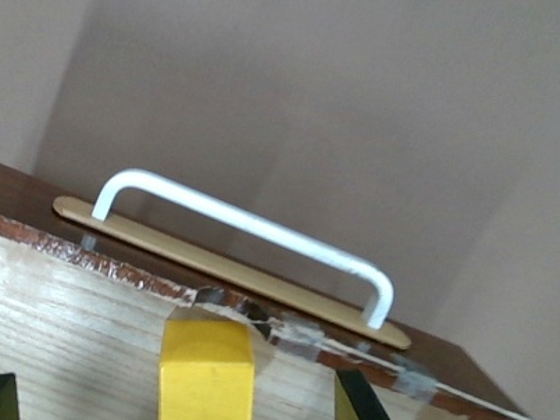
> Suppose the photo fades out column by column, beginning on the left. Is the handle gone before the middle of the picture?
A. yes B. no
A. yes
> Rotating the image by a half turn, which half holds the handle, left or right?
A. left B. right
B. right
